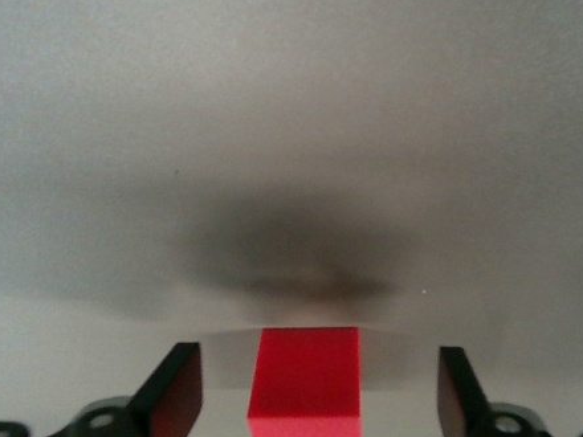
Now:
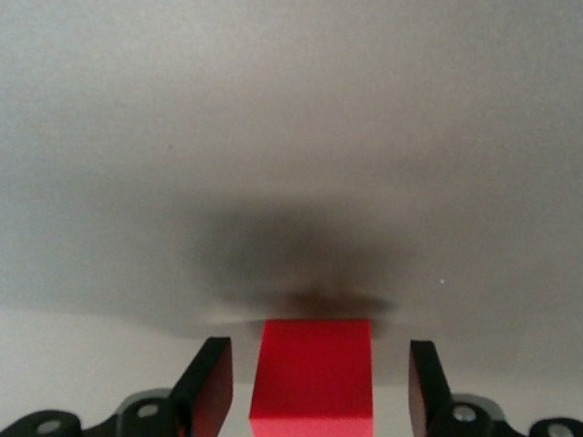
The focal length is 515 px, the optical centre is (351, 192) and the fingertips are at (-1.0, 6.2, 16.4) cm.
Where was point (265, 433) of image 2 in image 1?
[261, 432]
